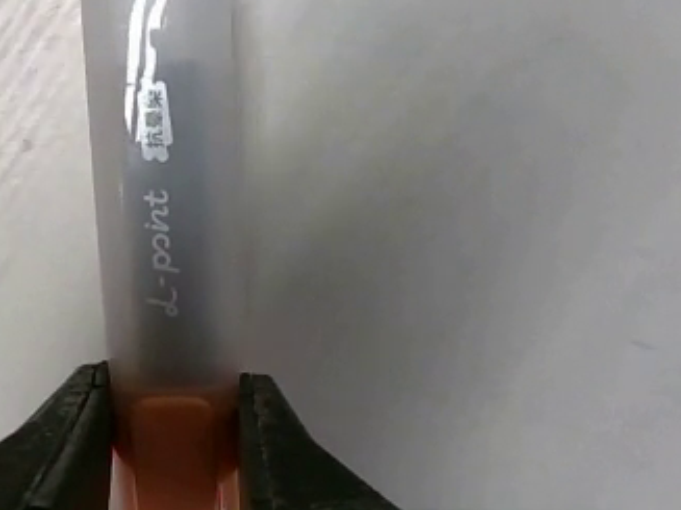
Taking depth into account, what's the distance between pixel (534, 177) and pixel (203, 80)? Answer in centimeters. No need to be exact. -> 7 centimetres
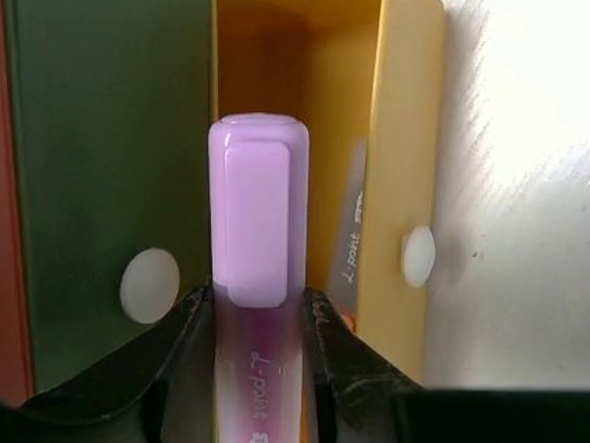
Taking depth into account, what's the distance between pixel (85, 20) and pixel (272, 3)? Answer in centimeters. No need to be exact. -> 8 centimetres
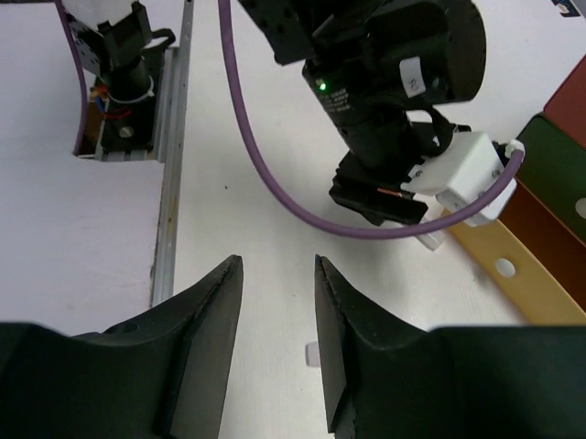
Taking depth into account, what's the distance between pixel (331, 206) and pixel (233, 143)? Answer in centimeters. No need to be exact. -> 17 centimetres
